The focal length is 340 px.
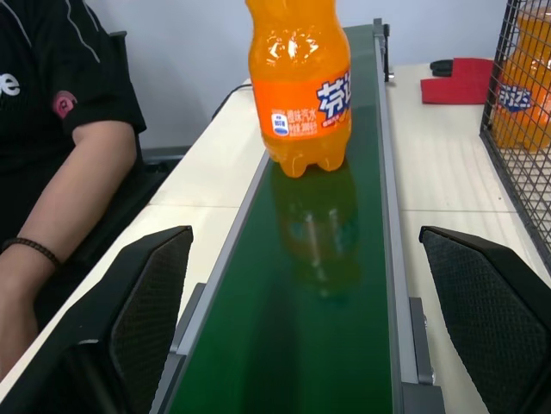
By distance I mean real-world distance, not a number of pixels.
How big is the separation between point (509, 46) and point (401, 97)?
0.18 meters

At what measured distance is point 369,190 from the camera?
0.20 m

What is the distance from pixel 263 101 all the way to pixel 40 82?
1.545ft

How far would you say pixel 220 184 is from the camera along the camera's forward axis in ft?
1.30

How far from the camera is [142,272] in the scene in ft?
0.22

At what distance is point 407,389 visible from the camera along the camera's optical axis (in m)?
0.11

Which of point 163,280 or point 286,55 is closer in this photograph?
point 163,280

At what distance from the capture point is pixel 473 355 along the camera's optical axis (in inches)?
2.96

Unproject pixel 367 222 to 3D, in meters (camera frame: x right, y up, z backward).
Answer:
(0.049, -0.008, -0.183)

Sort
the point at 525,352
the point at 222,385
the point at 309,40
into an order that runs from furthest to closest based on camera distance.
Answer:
1. the point at 309,40
2. the point at 222,385
3. the point at 525,352

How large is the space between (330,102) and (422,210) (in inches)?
5.62

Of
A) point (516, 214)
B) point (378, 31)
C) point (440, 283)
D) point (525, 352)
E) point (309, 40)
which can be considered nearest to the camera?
point (525, 352)

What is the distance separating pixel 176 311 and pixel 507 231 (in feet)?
0.87

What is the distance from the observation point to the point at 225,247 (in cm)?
18.9

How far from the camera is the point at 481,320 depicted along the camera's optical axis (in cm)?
7.2

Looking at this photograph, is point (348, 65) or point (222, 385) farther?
point (348, 65)

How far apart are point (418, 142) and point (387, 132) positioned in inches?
5.56

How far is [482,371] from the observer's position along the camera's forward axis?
72 millimetres

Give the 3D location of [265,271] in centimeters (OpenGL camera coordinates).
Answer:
(-0.5, -3.1, -16.8)

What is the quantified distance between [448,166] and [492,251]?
299 millimetres

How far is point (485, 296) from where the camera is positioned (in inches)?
2.82

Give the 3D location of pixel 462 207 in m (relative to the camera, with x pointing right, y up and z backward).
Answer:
(0.158, 0.001, -0.288)

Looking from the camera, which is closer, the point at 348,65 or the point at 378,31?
the point at 348,65
